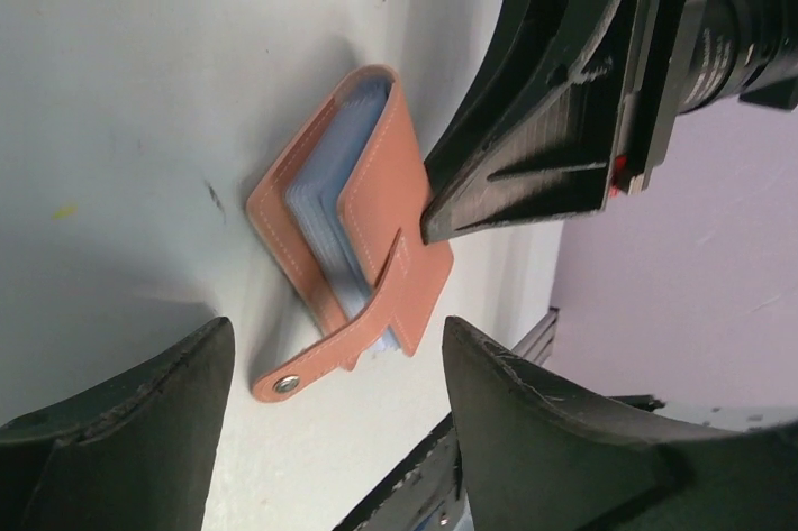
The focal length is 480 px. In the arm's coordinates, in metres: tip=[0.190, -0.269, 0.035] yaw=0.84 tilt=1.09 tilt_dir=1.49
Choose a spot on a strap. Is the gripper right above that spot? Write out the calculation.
Strap: at (336, 350)
Spot straight below the gripper: (260, 308)
Offset right in the image ≈ 0.017 m
Offset up in the image ≈ -0.017 m
Image right, in the arm's axes = (cos(yaw), sin(yaw)) = (cos(0.84), sin(0.84)) = (0.667, 0.745)
Image up, in the arm's axes = (-sin(yaw), cos(yaw)) = (-0.745, 0.667)
Move = offset right · image right + offset up · image up = 0.017 · (0.667, 0.745) + (-0.017) · (-0.745, 0.667) = (0.024, 0.001) m
New position = tip + move = (0.190, -0.269) + (0.024, 0.001) = (0.214, -0.268) m
Distance to move = √(0.024² + 0.001²) = 0.024 m
Lined up (within 0.02 m)? 0.024 ≥ 0.02, so no
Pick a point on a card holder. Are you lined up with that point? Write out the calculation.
Card holder: at (339, 199)
Spot straight below the gripper: (260, 308)
Offset right in the image ≈ 0.011 m
Offset up in the image ≈ 0.038 m
Image right, in the arm's axes = (cos(yaw), sin(yaw)) = (cos(0.84), sin(0.84)) = (0.667, 0.745)
Image up, in the arm's axes = (-sin(yaw), cos(yaw)) = (-0.745, 0.667)
Move = offset right · image right + offset up · image up = 0.011 · (0.667, 0.745) + 0.038 · (-0.745, 0.667) = (-0.021, 0.034) m
New position = tip + move = (0.190, -0.269) + (-0.021, 0.034) = (0.169, -0.235) m
Distance to move = √((-0.021)² + 0.034²) = 0.040 m
Lined up (within 0.02 m)? 0.040 ≥ 0.02, so no
